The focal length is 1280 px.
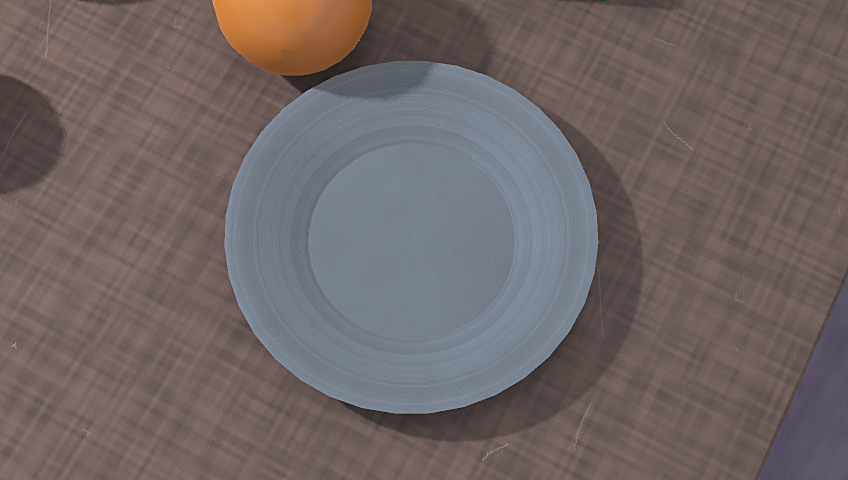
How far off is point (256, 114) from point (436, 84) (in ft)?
0.30

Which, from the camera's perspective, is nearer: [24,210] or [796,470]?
[24,210]

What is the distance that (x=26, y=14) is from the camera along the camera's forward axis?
652 mm

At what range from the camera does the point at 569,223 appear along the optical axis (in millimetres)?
601

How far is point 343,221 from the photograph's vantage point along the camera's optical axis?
0.61 meters

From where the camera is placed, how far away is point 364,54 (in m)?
0.65

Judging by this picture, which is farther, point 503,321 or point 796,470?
point 796,470

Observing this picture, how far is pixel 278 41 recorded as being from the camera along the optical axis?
1.932 feet

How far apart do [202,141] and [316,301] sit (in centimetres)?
10.2

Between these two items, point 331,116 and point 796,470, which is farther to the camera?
point 796,470

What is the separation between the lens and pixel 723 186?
623mm

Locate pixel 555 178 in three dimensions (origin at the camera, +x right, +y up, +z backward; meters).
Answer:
(0.063, 0.029, -0.608)

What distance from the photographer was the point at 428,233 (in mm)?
610

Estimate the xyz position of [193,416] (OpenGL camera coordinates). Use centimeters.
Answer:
(-10.6, -8.1, -58.6)

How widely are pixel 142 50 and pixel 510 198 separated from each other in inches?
7.91

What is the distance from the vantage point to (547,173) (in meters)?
0.61

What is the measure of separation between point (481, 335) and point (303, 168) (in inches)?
4.64
